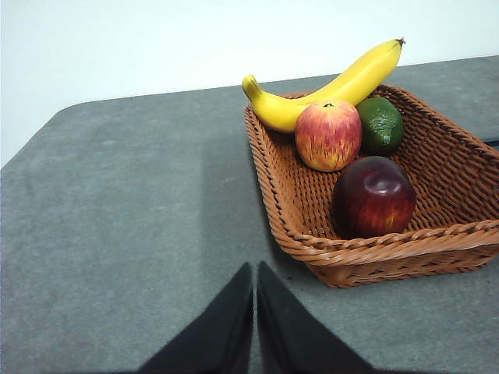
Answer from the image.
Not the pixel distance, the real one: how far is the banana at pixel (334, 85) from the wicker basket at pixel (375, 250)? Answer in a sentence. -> The Euclidean distance from the banana at pixel (334, 85) to the wicker basket at pixel (375, 250) measures 9.9 inches.
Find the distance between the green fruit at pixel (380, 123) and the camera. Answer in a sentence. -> From where the picture was taken, the green fruit at pixel (380, 123) is about 14.6 inches away.
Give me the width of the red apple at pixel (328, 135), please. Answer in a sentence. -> For the red apple at pixel (328, 135), the width is 2.6 inches.
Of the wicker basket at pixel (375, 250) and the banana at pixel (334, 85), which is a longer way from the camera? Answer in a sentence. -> Of the wicker basket at pixel (375, 250) and the banana at pixel (334, 85), the one with the larger depth is the banana.
